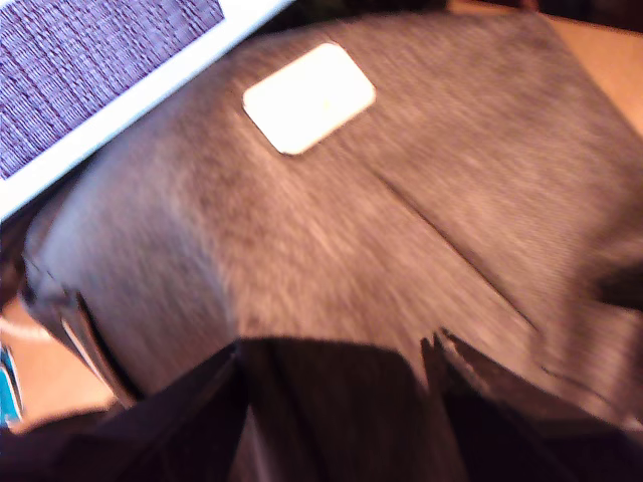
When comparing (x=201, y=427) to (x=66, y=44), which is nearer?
(x=201, y=427)

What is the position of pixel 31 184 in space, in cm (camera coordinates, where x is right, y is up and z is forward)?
(-26.1, 5.5, 40.2)

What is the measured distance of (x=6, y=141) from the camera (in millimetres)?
371

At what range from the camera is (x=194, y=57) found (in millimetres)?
481

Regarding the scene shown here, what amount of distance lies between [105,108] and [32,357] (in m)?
0.254

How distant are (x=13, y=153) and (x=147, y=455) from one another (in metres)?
0.400

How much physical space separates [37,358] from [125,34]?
321mm

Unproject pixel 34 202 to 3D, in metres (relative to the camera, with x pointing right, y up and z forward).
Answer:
(-0.264, 0.040, 0.411)

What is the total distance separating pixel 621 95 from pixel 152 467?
0.644m

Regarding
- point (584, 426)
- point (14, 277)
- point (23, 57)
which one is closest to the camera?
point (584, 426)

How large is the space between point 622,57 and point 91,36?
24.36 inches

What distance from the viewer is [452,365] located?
4.42 inches

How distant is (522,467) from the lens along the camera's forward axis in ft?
0.273

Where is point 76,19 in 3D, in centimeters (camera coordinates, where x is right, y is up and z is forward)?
(-20.8, 18.8, 37.7)

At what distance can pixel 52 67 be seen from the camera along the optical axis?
377mm

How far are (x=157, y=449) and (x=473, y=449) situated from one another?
6.9cm

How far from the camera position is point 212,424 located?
0.100m

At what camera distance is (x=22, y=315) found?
0.478 m

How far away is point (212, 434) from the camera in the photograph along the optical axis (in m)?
0.101

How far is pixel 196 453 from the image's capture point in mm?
92

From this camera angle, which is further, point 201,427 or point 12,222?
point 12,222

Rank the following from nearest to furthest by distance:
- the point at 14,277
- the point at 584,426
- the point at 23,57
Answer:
1. the point at 584,426
2. the point at 23,57
3. the point at 14,277
